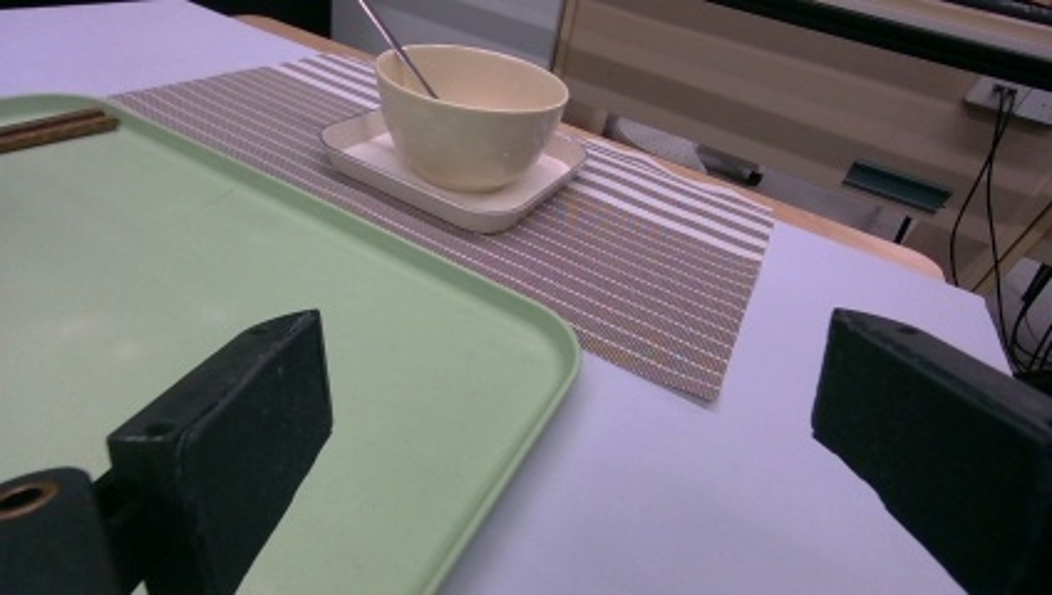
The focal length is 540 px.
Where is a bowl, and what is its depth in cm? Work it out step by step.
Pixel: (470, 137)
Edge pixels: (385, 119), (559, 119)
Size in the image = 559 - 385 = 174 px
Physical size ≈ 10.3 cm
Distance from the camera = focal length × physical size / size in the image = 540 × 10.3 / 174 = 32.0 cm
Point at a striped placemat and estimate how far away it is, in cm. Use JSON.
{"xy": [633, 254], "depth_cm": 33.5}
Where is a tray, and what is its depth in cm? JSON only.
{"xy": [164, 249], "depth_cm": 25.6}
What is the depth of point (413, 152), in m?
0.33
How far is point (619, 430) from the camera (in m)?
0.22
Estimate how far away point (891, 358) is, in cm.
8.1
